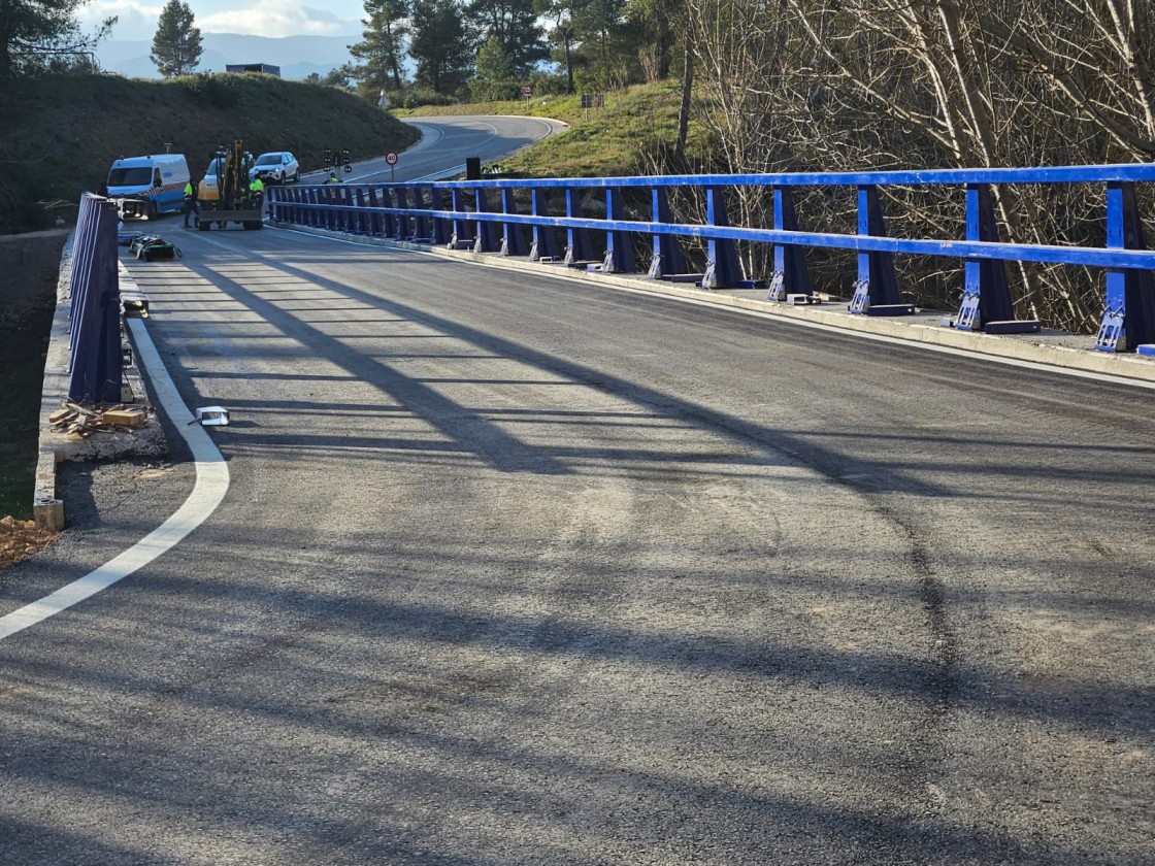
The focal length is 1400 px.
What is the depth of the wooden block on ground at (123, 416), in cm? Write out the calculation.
Endpoints: (100, 414), (146, 419)
Actual size ≈ 25.5 cm
Apparent size = sqrt((146 - 100)^2 + (419 - 414)^2) = 46 px
Distance from the camera = focal length * actual size / apparent size = 1400 * 25.5 / 46 = 776.1 cm
